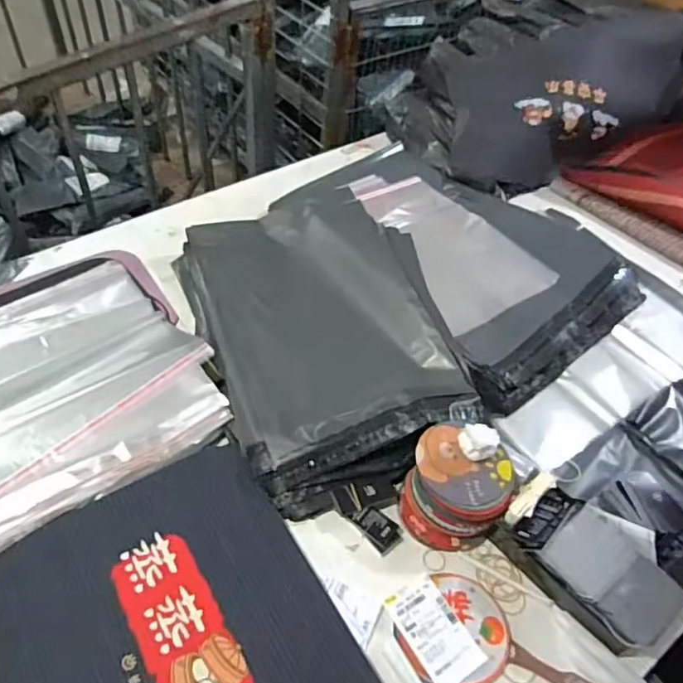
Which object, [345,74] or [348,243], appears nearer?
[348,243]

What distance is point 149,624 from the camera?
73.6 centimetres

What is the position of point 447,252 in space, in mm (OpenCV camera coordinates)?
(217, -184, 1203)

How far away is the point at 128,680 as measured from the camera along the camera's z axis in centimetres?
69.3

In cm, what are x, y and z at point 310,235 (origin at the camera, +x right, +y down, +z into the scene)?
(-6.3, -20.8, 114.0)

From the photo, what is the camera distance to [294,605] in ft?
2.535

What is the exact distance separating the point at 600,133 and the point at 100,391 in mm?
1345

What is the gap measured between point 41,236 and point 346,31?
116.2 cm

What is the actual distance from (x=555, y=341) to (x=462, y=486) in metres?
0.381

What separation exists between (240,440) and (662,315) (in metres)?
0.841

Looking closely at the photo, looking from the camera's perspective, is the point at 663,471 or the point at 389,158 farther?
the point at 389,158

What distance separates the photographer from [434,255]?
47.04 inches

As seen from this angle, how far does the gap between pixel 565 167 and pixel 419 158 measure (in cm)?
37.2

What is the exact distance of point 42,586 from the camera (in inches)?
29.71

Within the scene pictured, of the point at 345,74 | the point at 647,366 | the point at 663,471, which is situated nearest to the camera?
the point at 663,471

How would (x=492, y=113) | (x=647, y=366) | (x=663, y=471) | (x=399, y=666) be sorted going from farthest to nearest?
(x=492, y=113), (x=647, y=366), (x=663, y=471), (x=399, y=666)

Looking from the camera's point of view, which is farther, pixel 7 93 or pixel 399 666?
pixel 7 93

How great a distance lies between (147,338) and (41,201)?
3.734ft

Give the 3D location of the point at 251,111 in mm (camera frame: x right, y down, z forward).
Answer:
(-254, -641, 1616)

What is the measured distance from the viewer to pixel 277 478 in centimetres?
85.4

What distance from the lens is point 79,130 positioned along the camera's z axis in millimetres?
2370

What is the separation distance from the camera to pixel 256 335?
985 millimetres

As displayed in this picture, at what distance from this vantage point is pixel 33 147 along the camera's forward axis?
2.199 metres
